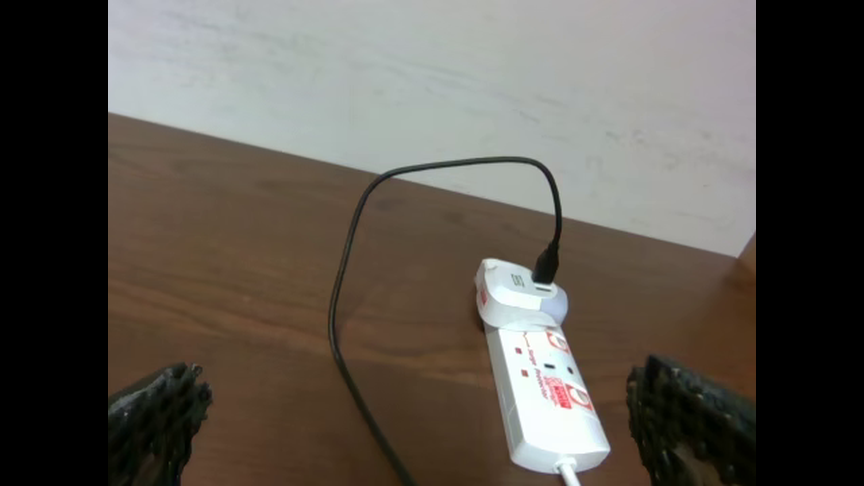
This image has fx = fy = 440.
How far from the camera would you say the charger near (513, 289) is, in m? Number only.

0.350

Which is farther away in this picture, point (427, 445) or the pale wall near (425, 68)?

pale wall near (425, 68)

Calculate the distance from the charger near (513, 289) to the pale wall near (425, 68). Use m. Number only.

0.333

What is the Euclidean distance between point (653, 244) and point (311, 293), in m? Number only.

0.521

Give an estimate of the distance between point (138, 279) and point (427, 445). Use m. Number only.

0.251

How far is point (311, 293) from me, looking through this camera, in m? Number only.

0.367

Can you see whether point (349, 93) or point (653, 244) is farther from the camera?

point (653, 244)

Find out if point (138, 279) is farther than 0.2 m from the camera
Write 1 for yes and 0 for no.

1

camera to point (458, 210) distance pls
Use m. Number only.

0.583

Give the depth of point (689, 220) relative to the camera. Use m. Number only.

0.689

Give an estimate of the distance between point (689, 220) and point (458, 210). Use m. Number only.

0.373

